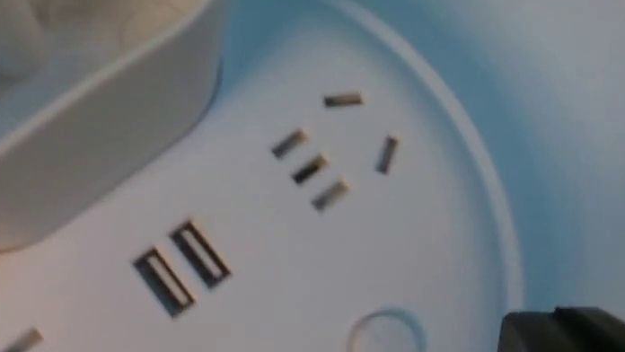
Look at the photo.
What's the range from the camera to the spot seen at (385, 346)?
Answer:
The camera is 14.0 centimetres from the spot seen at (385, 346).
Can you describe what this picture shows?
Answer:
A blurry, tilted close-up shows a white surface with small dark bar-shaped marks and a faint ring on it, a pale rounded container at the upper left, a curved rim with blue beyond it, and something black in the lower right corner.
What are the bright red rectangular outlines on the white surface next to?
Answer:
The rectangular outlines are dark, not red; they're near the pale container.
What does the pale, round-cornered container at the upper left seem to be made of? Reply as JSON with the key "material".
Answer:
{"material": "plastic"}
